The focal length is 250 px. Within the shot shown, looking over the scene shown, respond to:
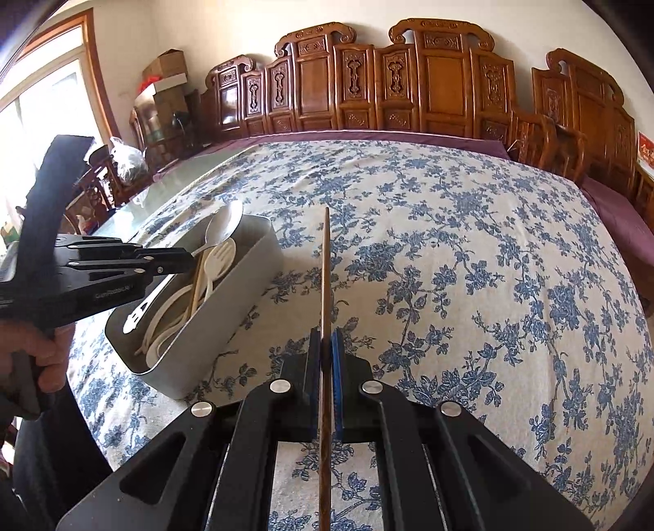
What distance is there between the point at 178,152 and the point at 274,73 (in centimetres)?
91.7

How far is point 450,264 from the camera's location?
24.9 cm

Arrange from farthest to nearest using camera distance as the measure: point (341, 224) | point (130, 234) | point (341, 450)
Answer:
point (130, 234), point (341, 224), point (341, 450)

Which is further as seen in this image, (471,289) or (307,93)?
(307,93)

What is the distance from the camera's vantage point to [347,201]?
364 millimetres

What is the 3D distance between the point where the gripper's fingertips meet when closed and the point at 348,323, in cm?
9.3

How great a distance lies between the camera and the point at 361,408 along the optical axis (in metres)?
0.073

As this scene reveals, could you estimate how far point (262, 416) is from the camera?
0.064 meters

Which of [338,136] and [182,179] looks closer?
[182,179]

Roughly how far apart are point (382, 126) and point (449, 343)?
4.023 ft

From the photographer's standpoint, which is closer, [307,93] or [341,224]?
[341,224]

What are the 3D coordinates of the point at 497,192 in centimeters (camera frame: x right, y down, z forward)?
(29.7, -14.3, 34.3)

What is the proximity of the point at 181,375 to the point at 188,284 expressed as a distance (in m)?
0.140

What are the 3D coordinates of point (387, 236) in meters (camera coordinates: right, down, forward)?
(0.075, -0.048, 0.297)

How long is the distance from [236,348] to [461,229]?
296mm

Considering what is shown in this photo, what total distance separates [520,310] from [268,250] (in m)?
0.264

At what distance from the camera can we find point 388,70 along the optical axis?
90.8 centimetres

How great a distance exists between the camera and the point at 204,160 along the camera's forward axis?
78.9 cm

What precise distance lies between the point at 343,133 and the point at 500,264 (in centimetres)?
110.5

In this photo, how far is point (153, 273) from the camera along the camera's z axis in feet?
0.521

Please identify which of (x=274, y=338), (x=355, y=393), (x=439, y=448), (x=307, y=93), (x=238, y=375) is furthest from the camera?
(x=307, y=93)

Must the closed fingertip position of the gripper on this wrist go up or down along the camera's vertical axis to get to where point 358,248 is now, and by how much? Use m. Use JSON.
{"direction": "up", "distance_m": 0.068}

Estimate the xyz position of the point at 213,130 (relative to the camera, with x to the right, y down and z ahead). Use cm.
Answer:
(-87.1, -113.0, 158.9)

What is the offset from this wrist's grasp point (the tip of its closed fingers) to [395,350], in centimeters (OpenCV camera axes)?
(5.6, 2.4, 6.5)

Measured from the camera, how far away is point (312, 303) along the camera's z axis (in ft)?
0.798

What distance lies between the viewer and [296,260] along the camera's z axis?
0.957ft

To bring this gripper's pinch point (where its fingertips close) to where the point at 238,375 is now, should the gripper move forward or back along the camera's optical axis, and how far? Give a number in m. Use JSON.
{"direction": "forward", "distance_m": 0.067}
